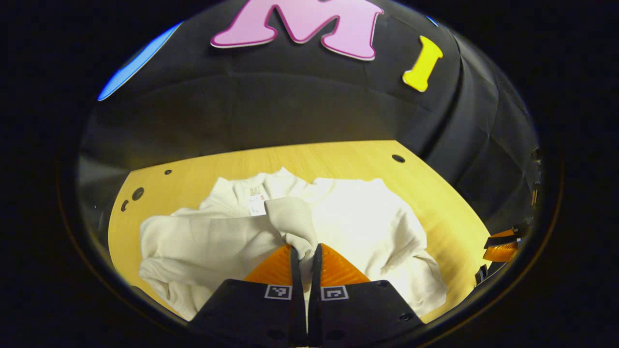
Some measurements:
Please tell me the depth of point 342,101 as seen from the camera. approx. 35.1 cm
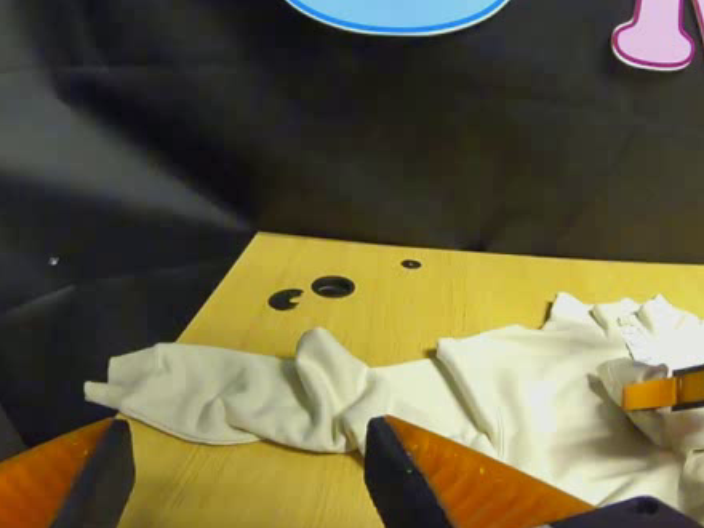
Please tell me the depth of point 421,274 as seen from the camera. approx. 70.6 cm
